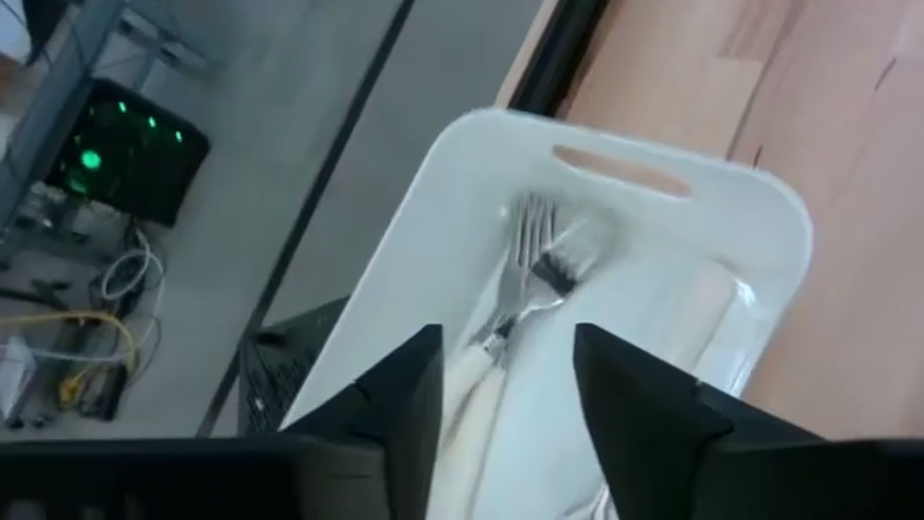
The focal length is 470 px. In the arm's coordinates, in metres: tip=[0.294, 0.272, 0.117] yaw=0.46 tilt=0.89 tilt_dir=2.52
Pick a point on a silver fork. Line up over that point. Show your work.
Silver fork: at (523, 275)
Going straight down, the gripper lands at: (625, 400)
Gap right in the picture ~ -0.041 m
Gap up in the picture ~ 0.064 m
Picture right, in the arm's axes = (cos(yaw), sin(yaw)) = (cos(0.46), sin(0.46)) = (0.896, 0.444)
Picture up, in the arm's axes = (-sin(yaw), cos(yaw)) = (-0.444, 0.896)
Move = gap right * picture right + gap up * picture up = -0.041 * (0.896, 0.444) + 0.064 * (-0.444, 0.896) = (-0.065, 0.039) m
Goal = tip + move = (0.294, 0.272) + (-0.065, 0.039) = (0.229, 0.311) m
Distance to move = sqrt((-0.065)**2 + 0.039**2) = 0.076 m
Already lined up (within 0.02 m)? 0.076 >= 0.02, so no
